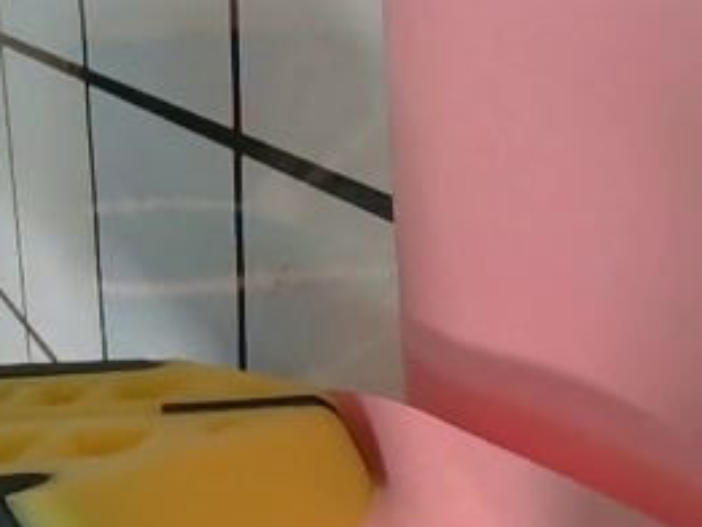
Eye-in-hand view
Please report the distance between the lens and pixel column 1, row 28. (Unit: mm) 377 mm
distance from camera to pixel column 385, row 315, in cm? 16.2 cm
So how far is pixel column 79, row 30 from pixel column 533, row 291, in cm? 20.5 cm
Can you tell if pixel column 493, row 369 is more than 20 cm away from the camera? no
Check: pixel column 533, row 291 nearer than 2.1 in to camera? no
